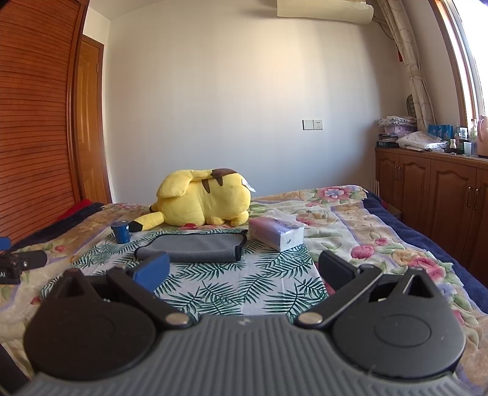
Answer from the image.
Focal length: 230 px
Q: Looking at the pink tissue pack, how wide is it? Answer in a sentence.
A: The pink tissue pack measures 3in across.
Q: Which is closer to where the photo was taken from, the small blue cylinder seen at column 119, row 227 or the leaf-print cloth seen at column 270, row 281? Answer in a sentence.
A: When the small blue cylinder seen at column 119, row 227 and the leaf-print cloth seen at column 270, row 281 are compared by distance to the camera, the closer is the leaf-print cloth.
